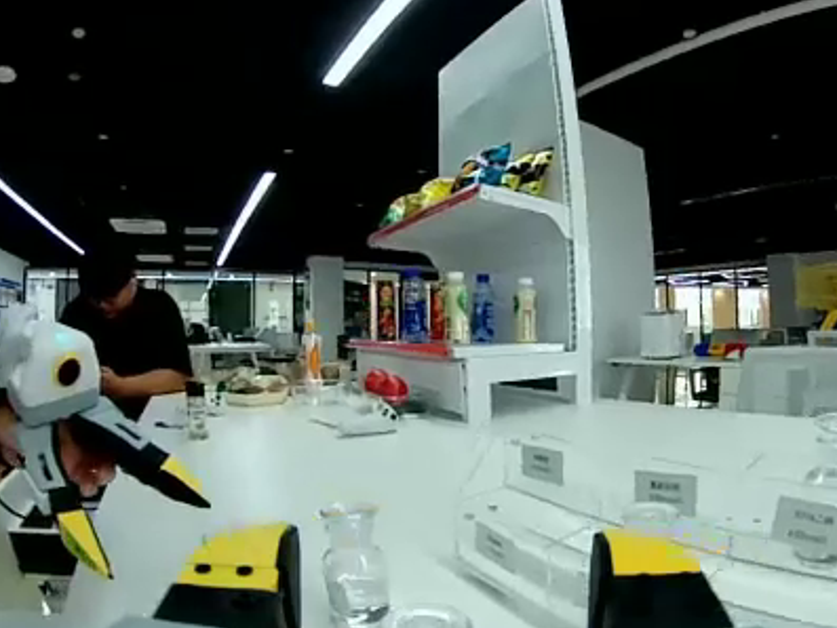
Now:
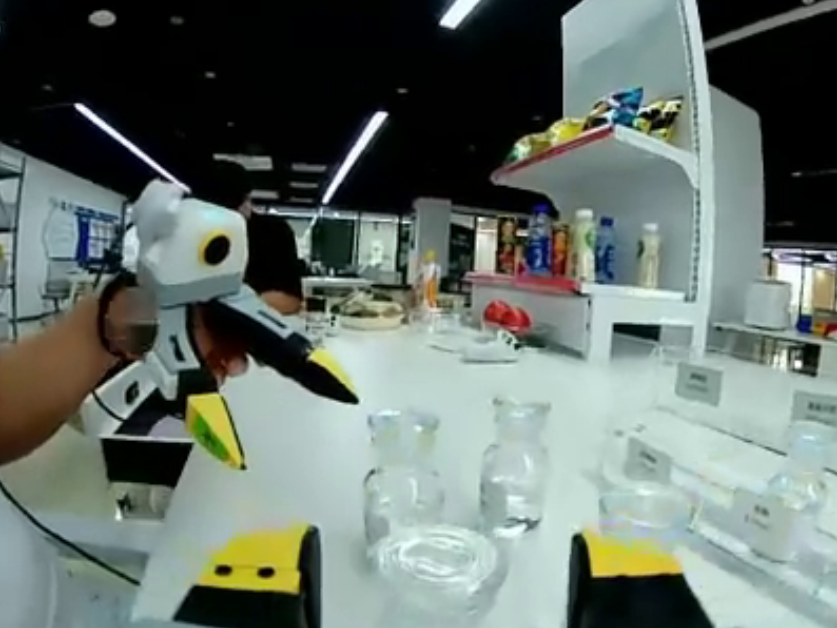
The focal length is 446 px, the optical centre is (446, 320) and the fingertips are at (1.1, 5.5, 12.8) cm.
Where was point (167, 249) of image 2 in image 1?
[26, 372]
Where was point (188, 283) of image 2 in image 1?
[48, 404]
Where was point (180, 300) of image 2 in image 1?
[43, 419]
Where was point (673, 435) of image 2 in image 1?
[521, 515]
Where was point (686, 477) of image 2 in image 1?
[532, 557]
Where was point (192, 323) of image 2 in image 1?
[58, 439]
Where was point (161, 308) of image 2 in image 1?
[27, 429]
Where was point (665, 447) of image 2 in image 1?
[508, 532]
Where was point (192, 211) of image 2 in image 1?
[46, 334]
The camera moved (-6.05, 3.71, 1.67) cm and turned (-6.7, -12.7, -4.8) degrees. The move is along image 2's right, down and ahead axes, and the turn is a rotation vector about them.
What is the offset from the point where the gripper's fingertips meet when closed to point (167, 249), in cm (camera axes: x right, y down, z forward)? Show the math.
In image 1: (26, 372)
Lens distortion: too large to triangulate
Depth by eye ≈ 25.7 cm
Right of the camera ≈ -18.9 cm
Down from the camera ≈ -4.8 cm
From the fingertips = (right, down, depth) - fingertips = (-18.9, -4.8, 25.7) - (1.1, 5.5, 12.8) = (-20.0, -10.3, 12.9) cm
Is that point where the fingertips would close? no
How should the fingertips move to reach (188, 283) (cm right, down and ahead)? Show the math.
In image 1: (48, 404)
Lens distortion: too large to triangulate
Depth by eye ≈ 26.8 cm
Right of the camera ≈ -17.7 cm
Down from the camera ≈ -2.6 cm
From the fingertips = (right, down, depth) - fingertips = (-17.7, -2.6, 26.8) - (1.1, 5.5, 12.8) = (-18.8, -8.1, 14.0) cm
Is that point where the fingertips would close? no
